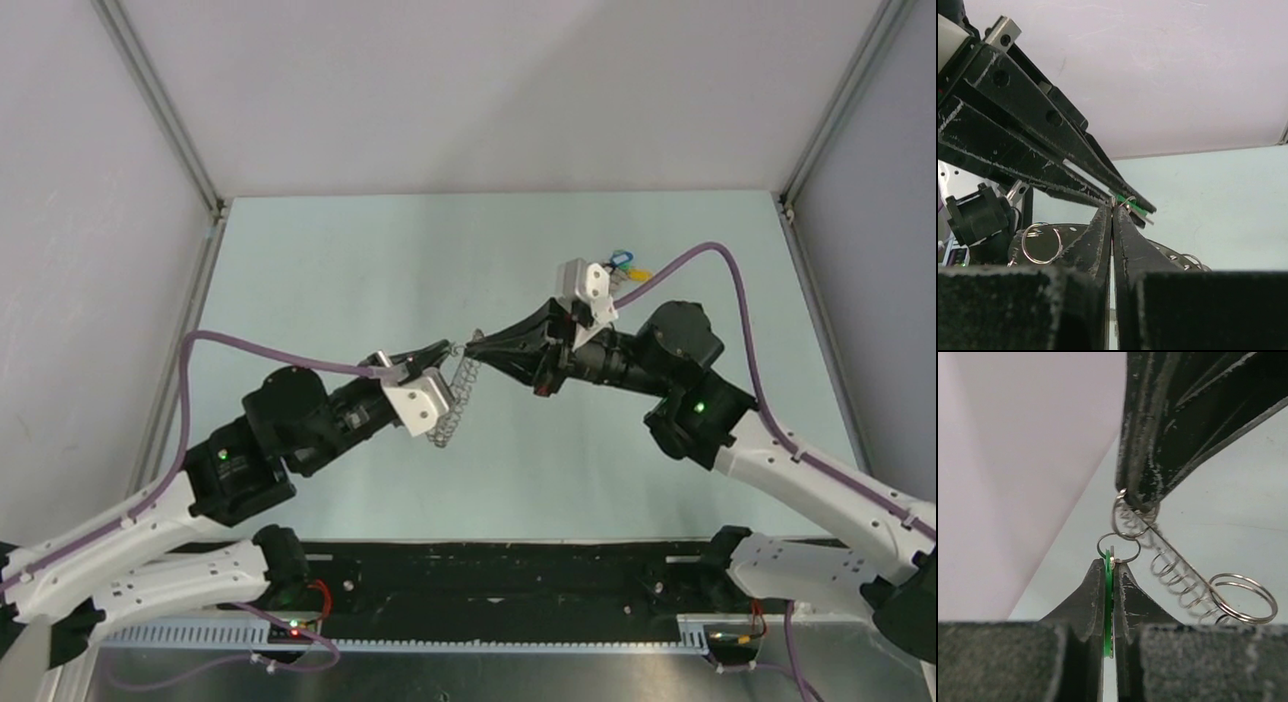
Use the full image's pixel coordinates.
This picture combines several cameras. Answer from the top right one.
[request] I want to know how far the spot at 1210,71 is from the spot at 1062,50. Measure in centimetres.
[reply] 34.3
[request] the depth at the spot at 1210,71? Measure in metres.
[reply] 0.735
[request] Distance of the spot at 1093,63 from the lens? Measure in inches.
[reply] 26.9
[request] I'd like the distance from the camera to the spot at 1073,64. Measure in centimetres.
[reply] 68.1
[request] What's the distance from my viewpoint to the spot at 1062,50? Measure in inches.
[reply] 25.9
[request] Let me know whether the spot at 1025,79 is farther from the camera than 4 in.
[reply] yes
